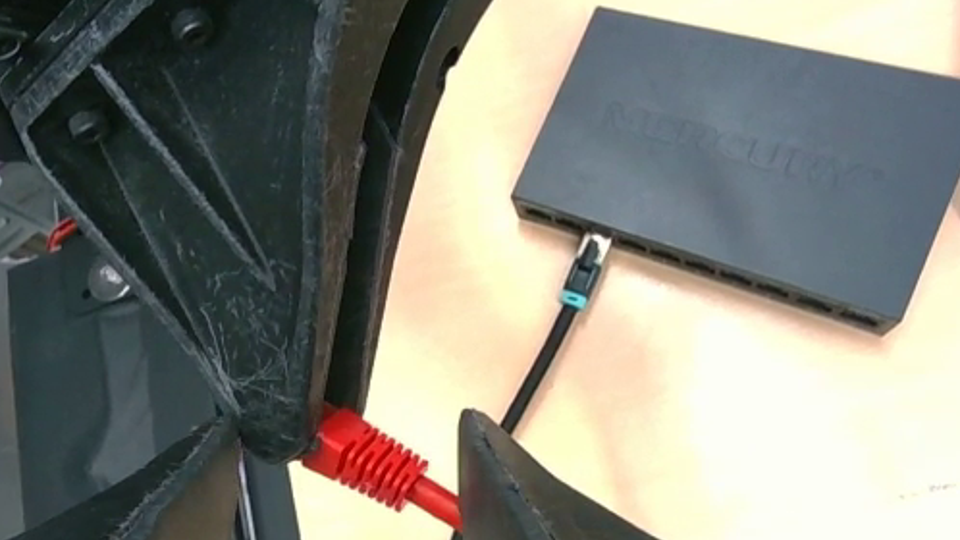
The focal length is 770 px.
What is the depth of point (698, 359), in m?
0.32
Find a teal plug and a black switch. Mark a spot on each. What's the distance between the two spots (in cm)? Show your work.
Teal plug: at (583, 274), depth ≈ 32.9 cm
Black switch: at (756, 155), depth ≈ 30.6 cm
Offset across the image ≈ 7.9 cm
Depth offset = 32.9 - 30.6 = 2.3 cm
Straight-line distance = √(offset across the image² + depth offset²) = √(7.9² + 2.3²) = 8.2 cm
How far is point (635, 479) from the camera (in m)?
0.32
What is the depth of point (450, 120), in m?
0.38
